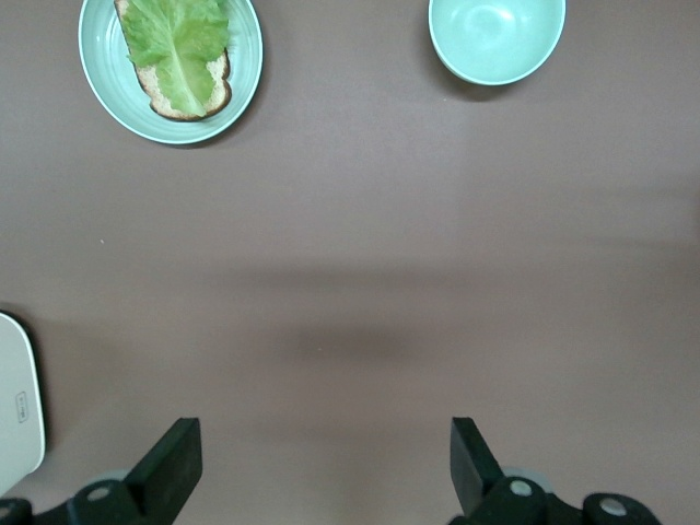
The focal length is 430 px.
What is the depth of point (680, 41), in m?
0.46
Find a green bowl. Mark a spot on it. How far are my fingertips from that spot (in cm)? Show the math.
Where the fingertips would meet: pixel (326, 427), depth ≈ 16.4 cm
Green bowl: pixel (498, 37), depth ≈ 45.6 cm
Forward = object depth − fingertip depth = 45.6 − 16.4 = 29.2 cm
Right of the fingertips ≈ 16.8 cm
Down from the fingertips ≈ -31.2 cm
Straight-line distance = √(forward² + right² + down²) = √(29.2² + 16.8² + (-31.2)²) = 45.9 cm
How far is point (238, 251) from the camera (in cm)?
52.1
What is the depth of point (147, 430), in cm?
57.4
